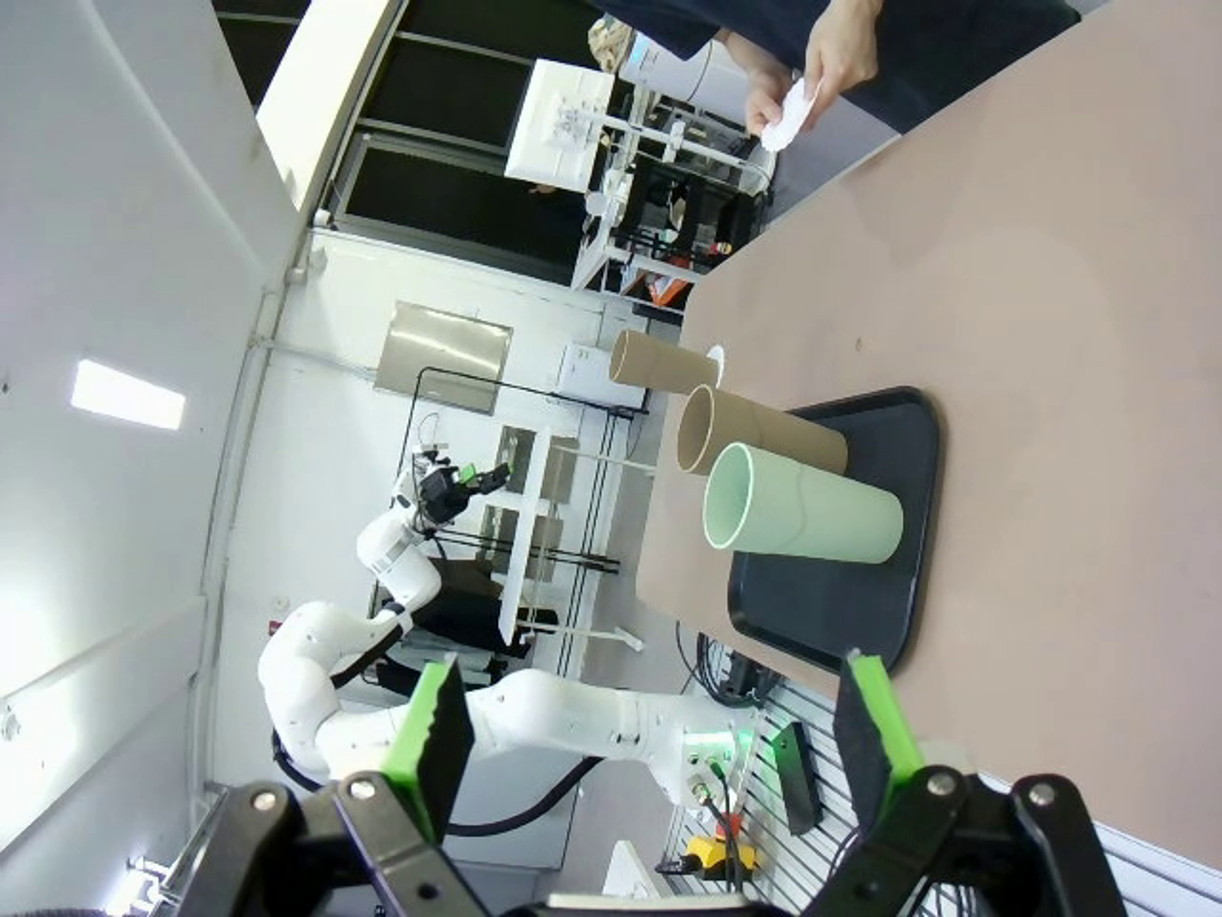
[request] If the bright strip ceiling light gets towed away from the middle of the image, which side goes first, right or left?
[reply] left
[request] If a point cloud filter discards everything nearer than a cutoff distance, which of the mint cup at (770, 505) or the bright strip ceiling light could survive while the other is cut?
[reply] the bright strip ceiling light
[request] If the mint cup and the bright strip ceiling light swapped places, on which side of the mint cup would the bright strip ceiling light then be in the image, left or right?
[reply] right
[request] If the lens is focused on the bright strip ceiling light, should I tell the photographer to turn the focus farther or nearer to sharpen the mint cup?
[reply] nearer
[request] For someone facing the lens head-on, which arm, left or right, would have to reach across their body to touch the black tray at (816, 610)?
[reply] right
